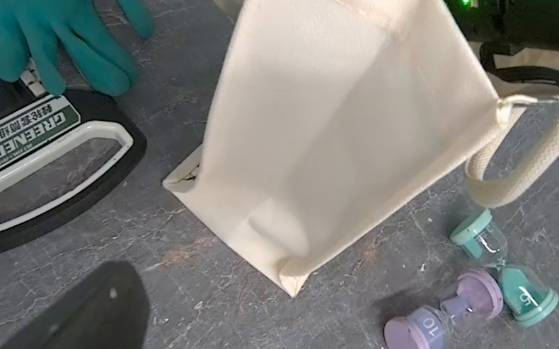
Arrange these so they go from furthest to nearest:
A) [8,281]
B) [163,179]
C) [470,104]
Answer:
1. [163,179]
2. [8,281]
3. [470,104]

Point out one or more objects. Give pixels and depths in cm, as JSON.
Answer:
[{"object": "cream canvas bag", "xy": [338, 85], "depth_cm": 20.7}]

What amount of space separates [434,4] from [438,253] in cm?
31.2

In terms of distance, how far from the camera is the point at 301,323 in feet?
1.19

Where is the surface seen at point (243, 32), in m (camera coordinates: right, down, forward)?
(-0.014, -0.055, 0.196)

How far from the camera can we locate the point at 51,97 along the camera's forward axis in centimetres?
34.1

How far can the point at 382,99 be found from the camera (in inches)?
7.88

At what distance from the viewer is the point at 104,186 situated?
1.096 feet

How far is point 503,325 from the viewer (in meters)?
0.43

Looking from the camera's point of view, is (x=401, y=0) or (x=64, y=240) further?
(x=64, y=240)

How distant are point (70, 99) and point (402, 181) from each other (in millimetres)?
250

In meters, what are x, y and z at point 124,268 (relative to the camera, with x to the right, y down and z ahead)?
(-0.028, 0.016, 0.090)

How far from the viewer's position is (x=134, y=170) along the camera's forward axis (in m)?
0.37

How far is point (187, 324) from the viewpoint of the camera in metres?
0.34

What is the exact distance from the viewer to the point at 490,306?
40.1cm

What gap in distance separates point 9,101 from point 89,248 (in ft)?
0.36

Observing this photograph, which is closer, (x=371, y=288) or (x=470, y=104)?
(x=470, y=104)

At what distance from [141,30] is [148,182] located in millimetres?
123
